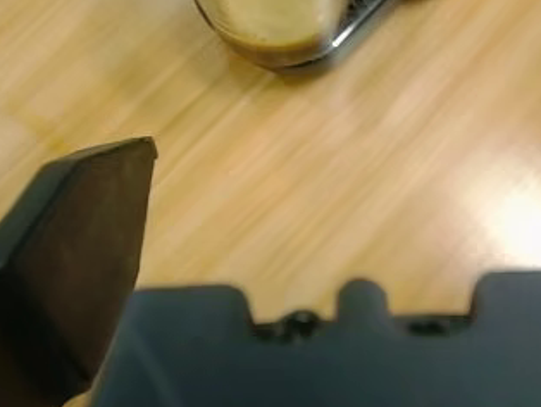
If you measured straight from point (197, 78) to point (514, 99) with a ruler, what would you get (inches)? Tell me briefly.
They're about 6.3 inches apart.
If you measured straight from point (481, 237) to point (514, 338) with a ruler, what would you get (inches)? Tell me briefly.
They're about 7.6 inches apart.
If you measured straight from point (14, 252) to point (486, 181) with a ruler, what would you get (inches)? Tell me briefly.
They're about 8.1 inches apart.
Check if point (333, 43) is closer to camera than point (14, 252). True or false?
false
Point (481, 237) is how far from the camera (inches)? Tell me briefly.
Close to 8.9 inches.
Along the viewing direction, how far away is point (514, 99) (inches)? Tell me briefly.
That's 9.4 inches.
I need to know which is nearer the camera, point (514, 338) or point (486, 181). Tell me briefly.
Point (514, 338), it seems.
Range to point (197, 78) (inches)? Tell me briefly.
It's about 10.3 inches away.
